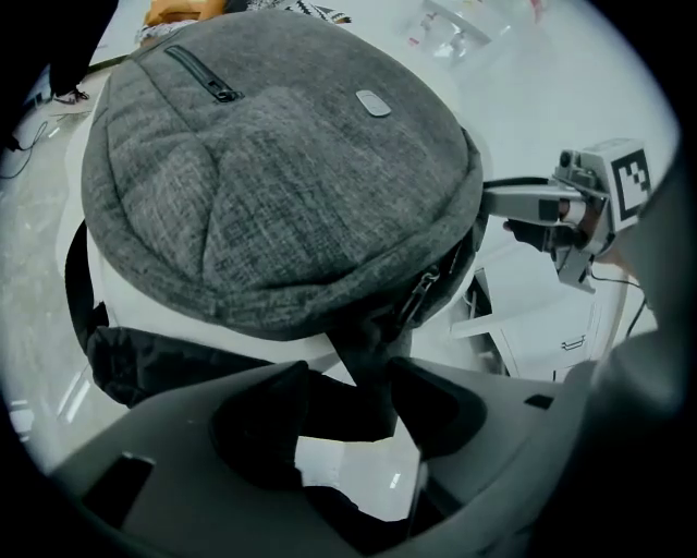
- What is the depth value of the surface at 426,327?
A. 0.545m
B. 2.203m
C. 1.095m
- A. 0.545m
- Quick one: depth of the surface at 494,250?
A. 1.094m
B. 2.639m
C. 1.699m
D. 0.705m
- D. 0.705m
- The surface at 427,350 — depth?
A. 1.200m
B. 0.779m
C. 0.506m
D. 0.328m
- C. 0.506m
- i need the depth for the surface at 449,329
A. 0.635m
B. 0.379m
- A. 0.635m
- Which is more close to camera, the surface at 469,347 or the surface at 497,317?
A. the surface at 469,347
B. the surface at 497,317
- B. the surface at 497,317
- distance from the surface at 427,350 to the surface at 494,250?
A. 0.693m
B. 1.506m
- A. 0.693m
